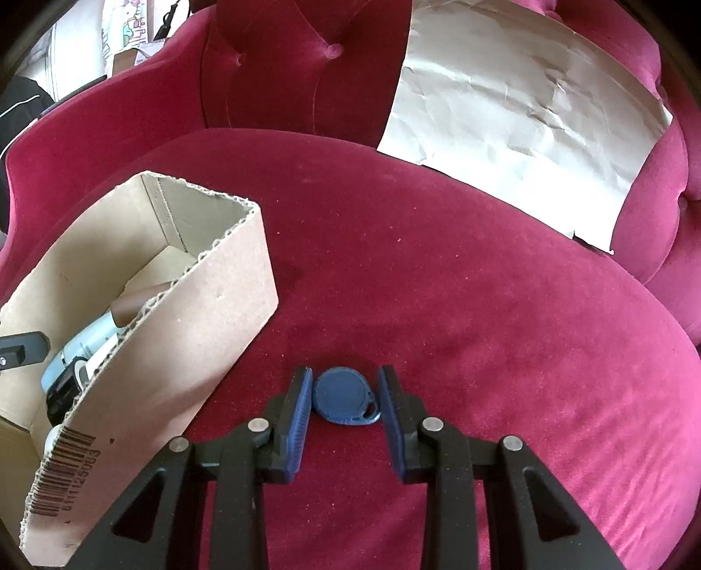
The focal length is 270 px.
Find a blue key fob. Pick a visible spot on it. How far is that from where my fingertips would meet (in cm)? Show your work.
Where the fingertips would meet: at (348, 378), depth: about 12.9 cm
Blue key fob: at (341, 397), depth: about 11.1 cm
Ahead = object depth - fingertip depth = 11.1 - 12.9 = -1.8 cm
Right of the fingertips: about -0.3 cm
Down from the fingertips: about 0.3 cm
Total distance = sqrt(ahead^2 + right^2 + down^2) = sqrt((-1.8)^2 + (-0.3)^2 + 0.3^2) = 1.8 cm
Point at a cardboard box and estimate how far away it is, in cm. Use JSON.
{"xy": [188, 335], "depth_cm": 8.7}
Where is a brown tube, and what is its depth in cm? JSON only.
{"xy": [125, 307], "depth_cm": 10.7}
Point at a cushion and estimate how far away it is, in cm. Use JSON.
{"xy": [515, 329], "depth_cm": 14.2}
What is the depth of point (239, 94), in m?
0.33
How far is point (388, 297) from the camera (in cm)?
15.2
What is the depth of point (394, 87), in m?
0.24
